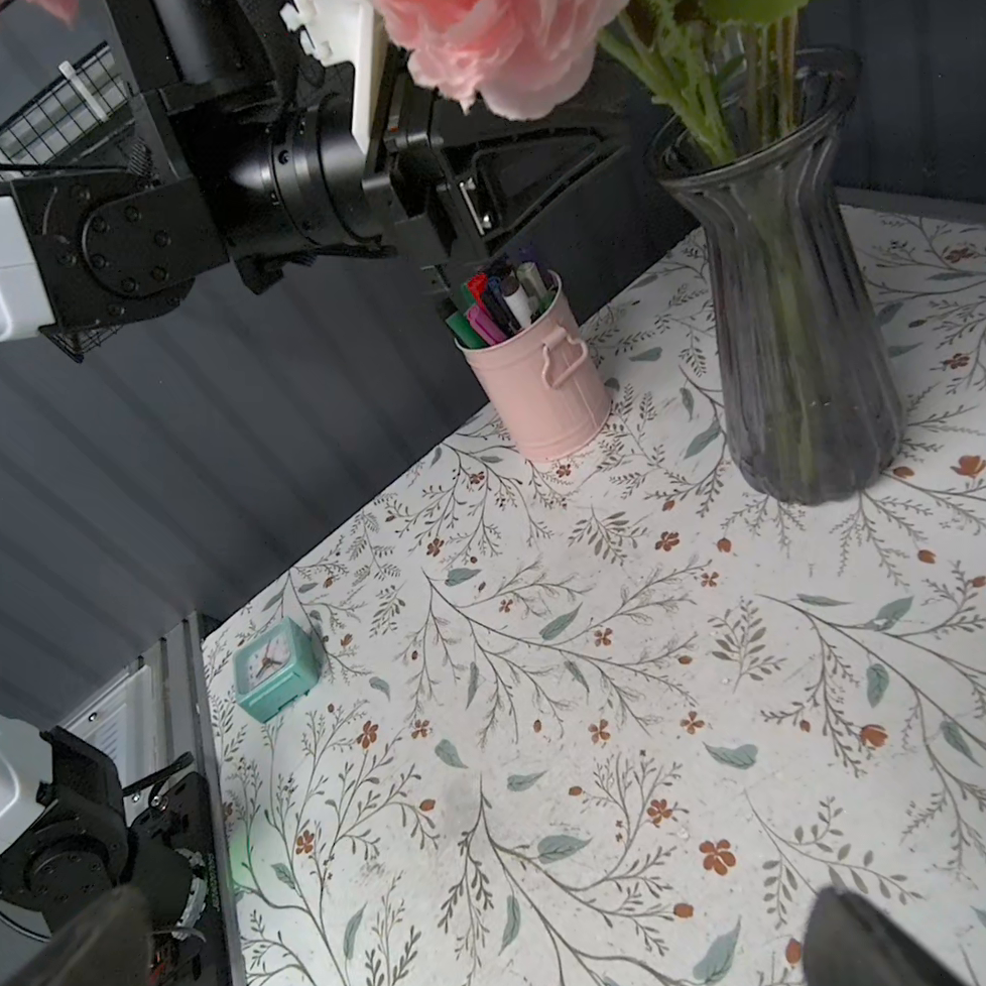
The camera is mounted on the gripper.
If this image were a map with north pointing up, which of the vase at (811, 401) or the pink flower at (494, 19) would lie further north? -> the pink flower
If the pink flower at (494, 19) were turned to face the vase at (811, 401), would it be facing to the left or right in the photo? -> right
If every pixel's x is replaced by image width minus x, does the pink flower at (494, 19) then sit to the right or left of the vase at (811, 401)? -> right
For an observer way out past the pink flower at (494, 19) and the vase at (811, 401), facing the camera, which would be the foreground object, the vase at (811, 401) or the pink flower at (494, 19)? -> the vase
